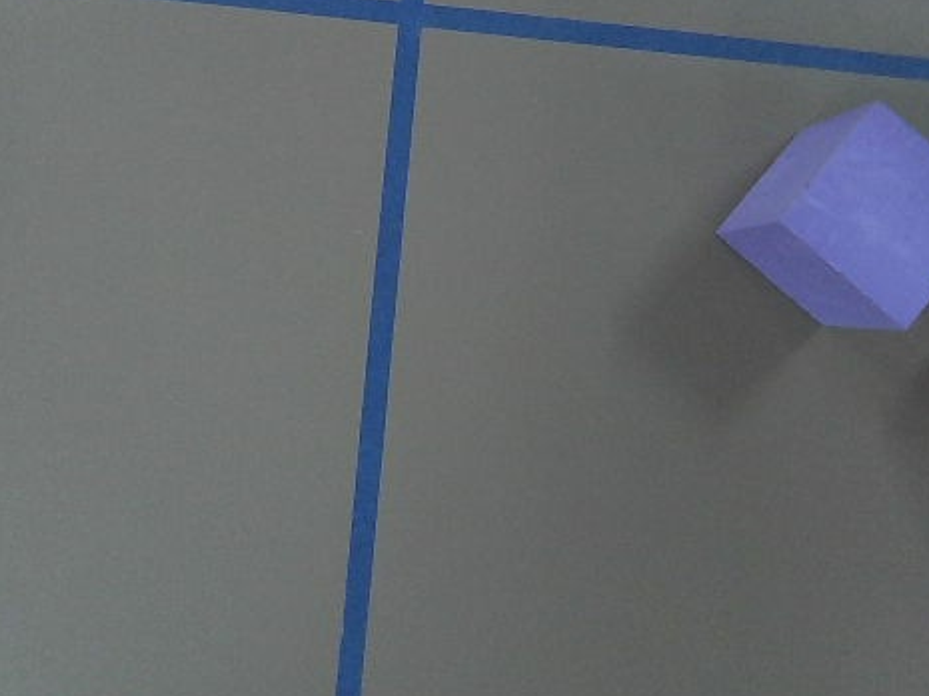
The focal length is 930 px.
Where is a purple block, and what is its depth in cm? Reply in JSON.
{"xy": [864, 217], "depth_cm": 33.2}
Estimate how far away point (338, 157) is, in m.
0.381
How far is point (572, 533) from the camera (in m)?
0.378
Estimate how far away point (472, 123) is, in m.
0.386
